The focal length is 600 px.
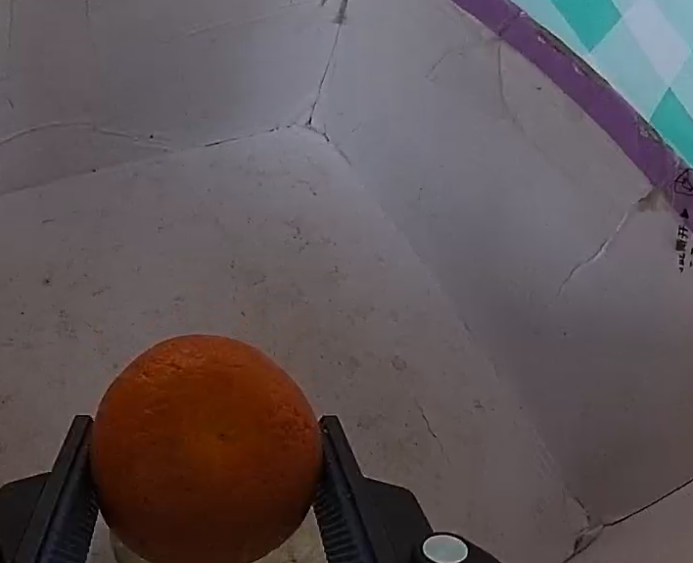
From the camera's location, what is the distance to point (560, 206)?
0.219m

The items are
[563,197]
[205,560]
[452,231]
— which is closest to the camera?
[205,560]

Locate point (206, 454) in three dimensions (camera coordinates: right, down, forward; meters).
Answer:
(-0.022, 0.029, 0.094)

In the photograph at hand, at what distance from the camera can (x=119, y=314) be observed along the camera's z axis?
0.217 metres

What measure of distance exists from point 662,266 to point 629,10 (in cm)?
27.4

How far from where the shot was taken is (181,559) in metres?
0.095

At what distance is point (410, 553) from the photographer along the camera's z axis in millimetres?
82

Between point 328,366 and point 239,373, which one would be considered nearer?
point 239,373

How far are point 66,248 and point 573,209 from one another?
0.659 ft

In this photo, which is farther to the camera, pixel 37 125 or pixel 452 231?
pixel 452 231

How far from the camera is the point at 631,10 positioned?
0.368 metres

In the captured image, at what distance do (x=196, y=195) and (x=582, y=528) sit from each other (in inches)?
8.68

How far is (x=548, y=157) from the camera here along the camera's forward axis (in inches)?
8.56

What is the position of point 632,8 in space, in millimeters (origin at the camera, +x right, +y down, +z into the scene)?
(217, -189, 369)

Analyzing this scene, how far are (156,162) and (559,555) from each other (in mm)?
246

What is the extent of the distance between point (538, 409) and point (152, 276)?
16.8cm

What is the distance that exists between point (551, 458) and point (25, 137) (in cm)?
25.9

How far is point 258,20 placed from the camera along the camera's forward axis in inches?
9.55

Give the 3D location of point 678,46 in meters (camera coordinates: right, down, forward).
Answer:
(0.263, -0.172, 0.385)

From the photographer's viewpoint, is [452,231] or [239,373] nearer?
[239,373]

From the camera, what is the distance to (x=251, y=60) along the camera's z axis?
0.259 meters

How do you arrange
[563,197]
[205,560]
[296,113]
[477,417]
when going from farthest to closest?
1. [296,113]
2. [477,417]
3. [563,197]
4. [205,560]

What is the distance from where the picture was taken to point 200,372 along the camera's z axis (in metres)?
0.102
